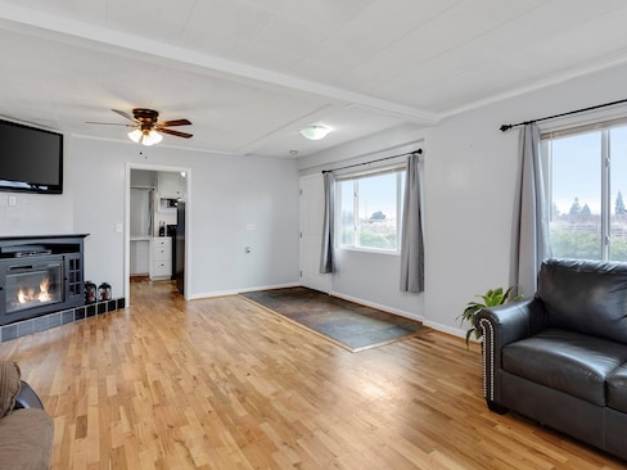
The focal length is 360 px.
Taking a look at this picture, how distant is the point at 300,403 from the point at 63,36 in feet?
9.07

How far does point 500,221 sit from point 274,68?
98.5 inches

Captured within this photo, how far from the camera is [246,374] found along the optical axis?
3023mm

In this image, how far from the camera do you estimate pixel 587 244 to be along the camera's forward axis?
116 inches

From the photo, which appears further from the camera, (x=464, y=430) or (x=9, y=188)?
(x=9, y=188)

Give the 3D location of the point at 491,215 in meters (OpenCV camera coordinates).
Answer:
(1.76, -0.20, 3.53)

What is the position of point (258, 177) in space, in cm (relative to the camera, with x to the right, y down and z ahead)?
(-98, -103, 648)

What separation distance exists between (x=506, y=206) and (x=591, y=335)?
1361 mm

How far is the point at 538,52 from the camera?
254 centimetres

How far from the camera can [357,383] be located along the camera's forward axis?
2.86 metres

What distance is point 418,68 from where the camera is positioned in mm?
2796

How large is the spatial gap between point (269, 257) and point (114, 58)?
4387 millimetres

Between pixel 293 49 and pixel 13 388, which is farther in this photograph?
pixel 293 49

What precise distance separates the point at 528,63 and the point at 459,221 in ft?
5.34

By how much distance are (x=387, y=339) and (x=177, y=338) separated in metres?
2.26

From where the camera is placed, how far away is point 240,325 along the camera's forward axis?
174 inches

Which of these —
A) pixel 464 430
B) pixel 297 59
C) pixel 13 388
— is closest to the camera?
pixel 13 388

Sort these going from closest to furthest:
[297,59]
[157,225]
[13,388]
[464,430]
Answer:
[13,388] < [464,430] < [297,59] < [157,225]

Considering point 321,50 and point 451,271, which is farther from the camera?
point 451,271

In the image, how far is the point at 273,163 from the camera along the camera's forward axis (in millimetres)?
6615

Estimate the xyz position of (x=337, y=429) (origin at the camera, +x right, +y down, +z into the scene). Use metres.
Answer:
(0.15, 1.20, 2.23)

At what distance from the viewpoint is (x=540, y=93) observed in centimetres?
311

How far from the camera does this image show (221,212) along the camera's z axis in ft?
20.1
